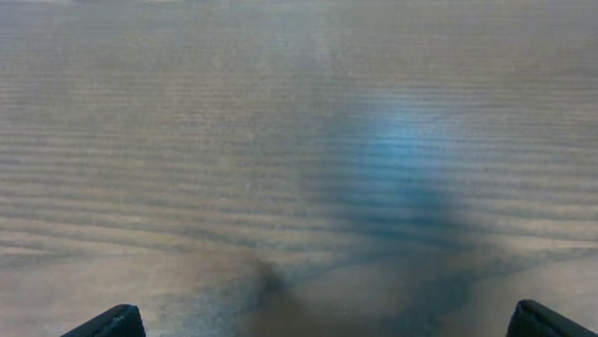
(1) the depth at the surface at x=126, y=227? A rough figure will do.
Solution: Somewhere near 20 centimetres.
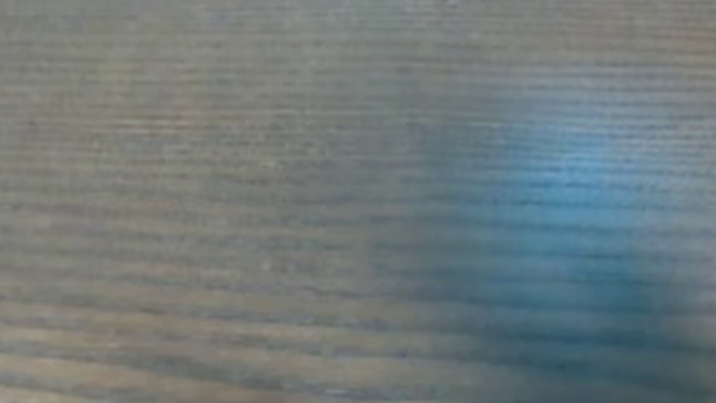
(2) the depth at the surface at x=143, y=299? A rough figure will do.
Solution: Somewhere near 20 centimetres.
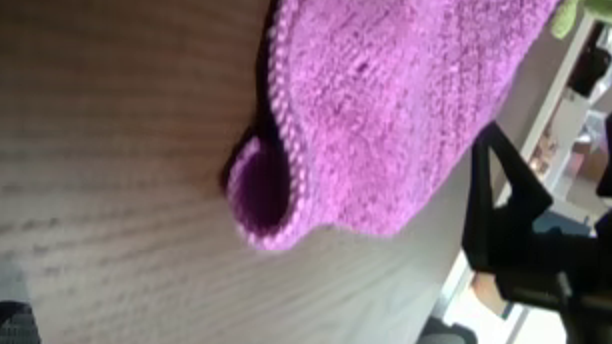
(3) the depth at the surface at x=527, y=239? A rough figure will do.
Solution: Somewhere near 38 centimetres.
